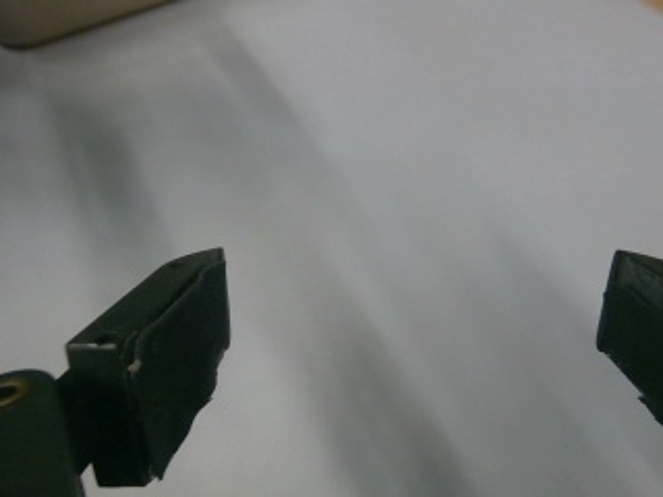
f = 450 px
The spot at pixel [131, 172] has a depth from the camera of 0.253 m.
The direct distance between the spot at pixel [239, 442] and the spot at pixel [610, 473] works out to 0.136 m.
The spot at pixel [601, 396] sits 0.166 m from the camera.
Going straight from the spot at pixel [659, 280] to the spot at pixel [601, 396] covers 0.117 m.
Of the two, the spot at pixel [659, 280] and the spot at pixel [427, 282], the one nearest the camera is the spot at pixel [659, 280].
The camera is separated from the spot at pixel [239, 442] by 0.175 m.
